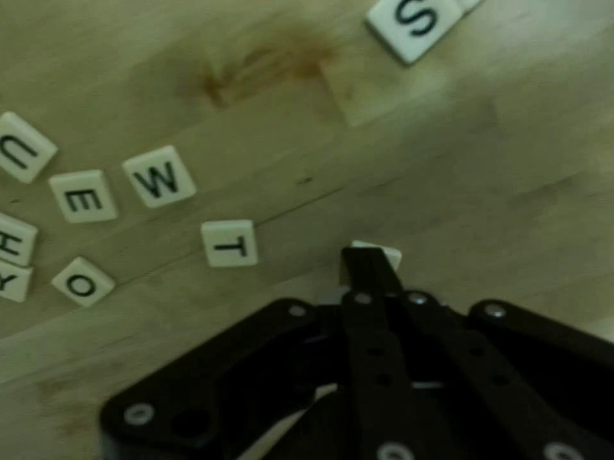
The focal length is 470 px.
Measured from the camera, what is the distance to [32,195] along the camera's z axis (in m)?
0.164

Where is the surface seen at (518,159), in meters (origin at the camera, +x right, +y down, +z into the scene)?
(0.068, -0.023, 0.157)

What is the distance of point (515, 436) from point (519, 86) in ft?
0.347

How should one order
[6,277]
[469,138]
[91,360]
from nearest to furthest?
1. [469,138]
2. [6,277]
3. [91,360]

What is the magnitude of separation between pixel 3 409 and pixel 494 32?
0.278m

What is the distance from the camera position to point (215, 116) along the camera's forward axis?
148 millimetres

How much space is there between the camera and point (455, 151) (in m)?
0.155

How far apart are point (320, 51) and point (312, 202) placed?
0.167 feet

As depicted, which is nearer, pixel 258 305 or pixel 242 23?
pixel 242 23

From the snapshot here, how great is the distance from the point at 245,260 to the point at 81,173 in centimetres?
6.5

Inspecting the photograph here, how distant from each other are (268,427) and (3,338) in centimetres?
15.9

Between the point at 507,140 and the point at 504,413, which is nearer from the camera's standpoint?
the point at 504,413

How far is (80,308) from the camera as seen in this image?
0.638ft

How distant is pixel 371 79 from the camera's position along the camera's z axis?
0.142m

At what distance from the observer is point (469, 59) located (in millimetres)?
139

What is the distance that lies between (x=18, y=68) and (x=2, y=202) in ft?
0.175

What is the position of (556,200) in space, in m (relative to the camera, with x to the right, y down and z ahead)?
(0.084, -0.010, 0.165)

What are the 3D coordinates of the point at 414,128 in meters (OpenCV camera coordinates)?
(0.033, -0.032, 0.151)

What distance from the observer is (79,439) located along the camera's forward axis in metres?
0.077

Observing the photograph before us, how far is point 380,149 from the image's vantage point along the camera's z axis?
0.507ft

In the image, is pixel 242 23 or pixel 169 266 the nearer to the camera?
pixel 242 23

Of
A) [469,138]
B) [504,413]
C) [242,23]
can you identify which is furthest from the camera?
[469,138]

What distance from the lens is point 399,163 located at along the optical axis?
15.7 cm
